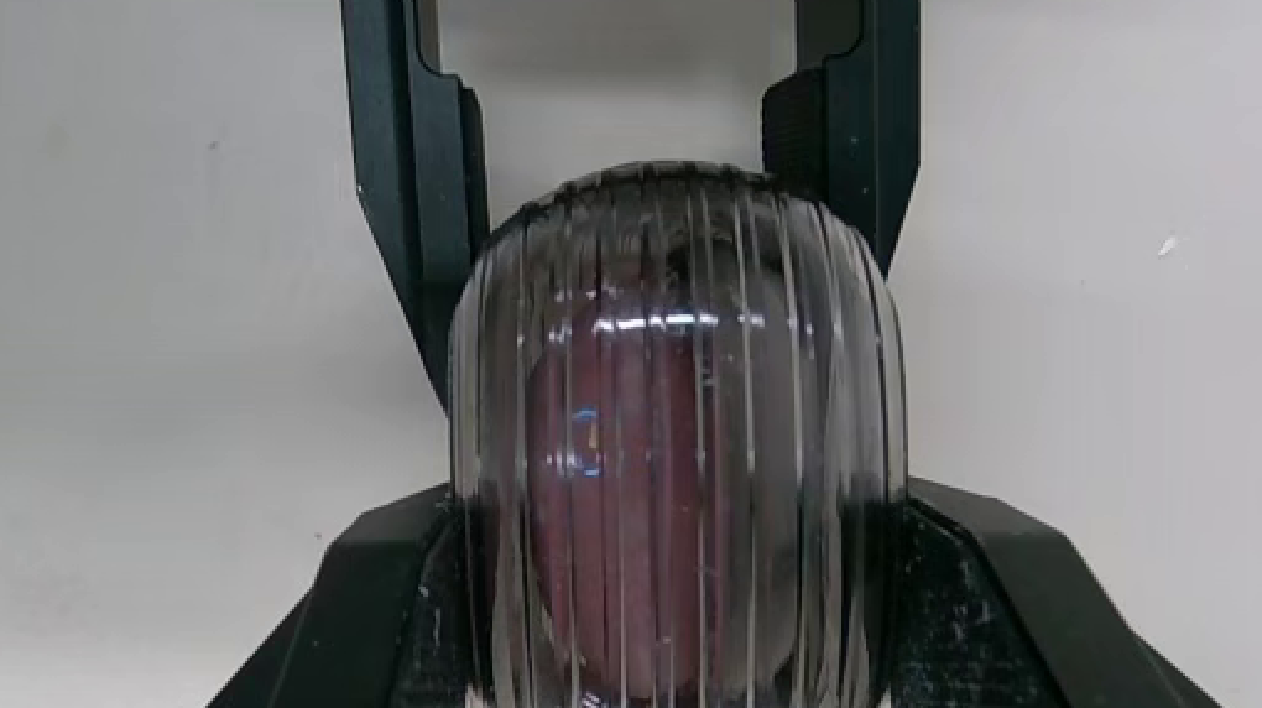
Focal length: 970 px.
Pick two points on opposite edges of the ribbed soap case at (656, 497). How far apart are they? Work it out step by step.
Physical span ≈ 4.1 cm
Edge pixels: (456, 497), (904, 497)
Span in pixels = 904 - 456 = 448 px
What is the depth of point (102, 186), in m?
0.174
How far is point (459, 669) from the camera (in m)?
0.089
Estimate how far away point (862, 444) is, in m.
0.085
